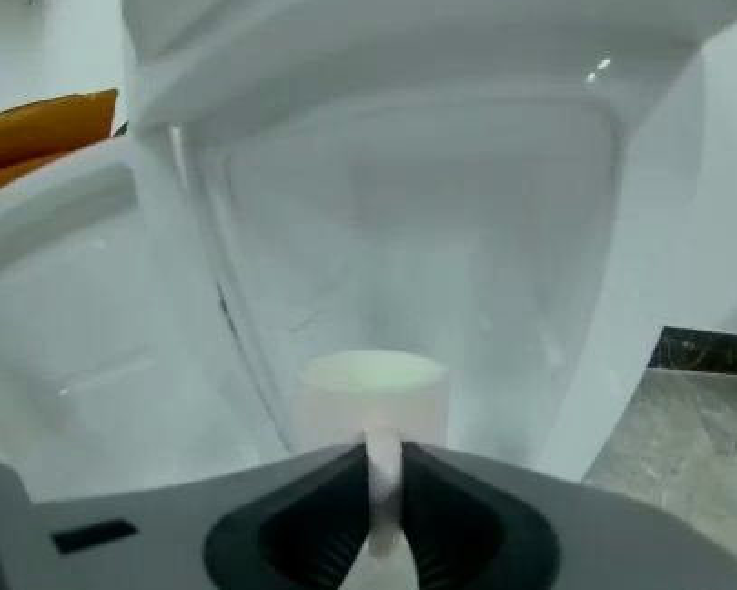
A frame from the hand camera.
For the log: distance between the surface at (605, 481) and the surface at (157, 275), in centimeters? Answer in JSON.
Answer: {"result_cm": 52.9}
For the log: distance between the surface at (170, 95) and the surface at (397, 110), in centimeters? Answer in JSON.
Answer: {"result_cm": 11.8}
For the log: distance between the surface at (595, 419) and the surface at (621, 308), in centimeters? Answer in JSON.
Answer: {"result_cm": 7.4}
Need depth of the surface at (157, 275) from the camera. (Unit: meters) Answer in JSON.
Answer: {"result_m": 0.191}
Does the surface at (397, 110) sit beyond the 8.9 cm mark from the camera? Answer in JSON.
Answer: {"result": true}
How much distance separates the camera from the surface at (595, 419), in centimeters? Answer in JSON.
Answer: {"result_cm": 12.3}
